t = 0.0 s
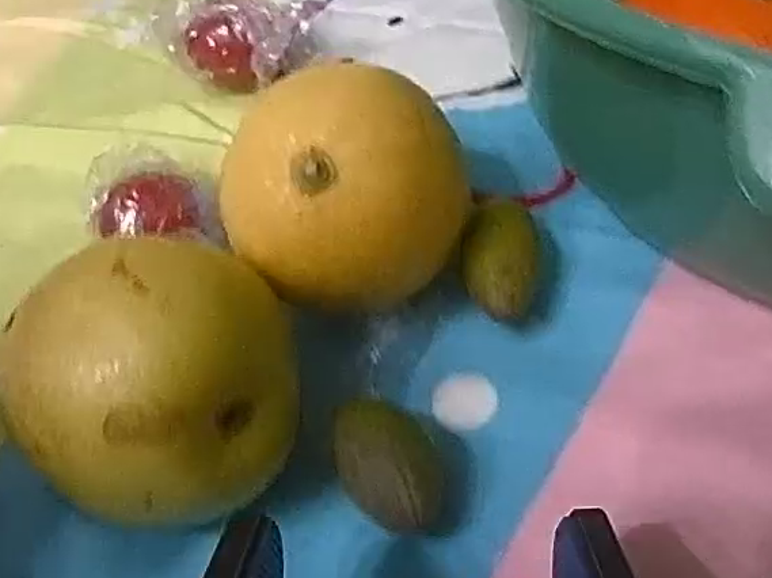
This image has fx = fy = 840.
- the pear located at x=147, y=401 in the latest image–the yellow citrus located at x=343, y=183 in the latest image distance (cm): 5.2
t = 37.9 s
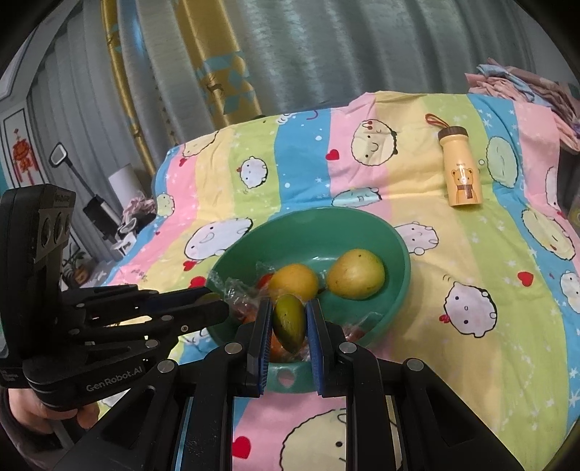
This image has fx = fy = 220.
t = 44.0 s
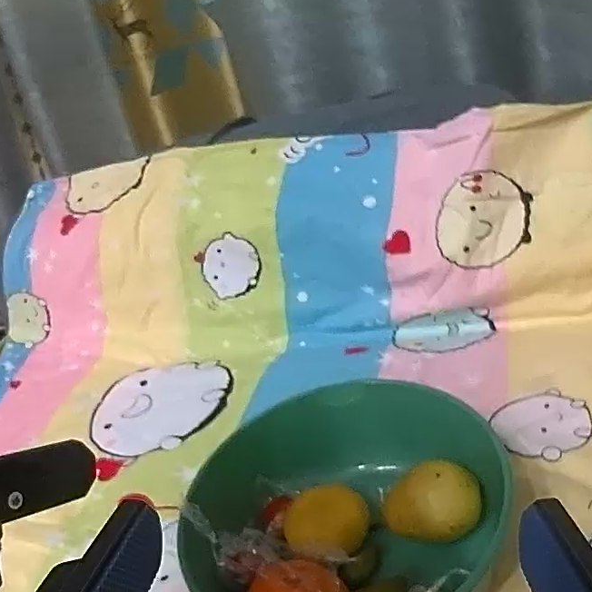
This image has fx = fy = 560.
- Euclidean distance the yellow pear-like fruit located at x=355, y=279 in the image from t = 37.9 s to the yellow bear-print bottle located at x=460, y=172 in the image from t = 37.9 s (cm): 27.3
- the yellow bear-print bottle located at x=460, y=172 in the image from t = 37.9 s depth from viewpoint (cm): 27.4
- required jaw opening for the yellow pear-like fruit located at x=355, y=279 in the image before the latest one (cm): 5.6
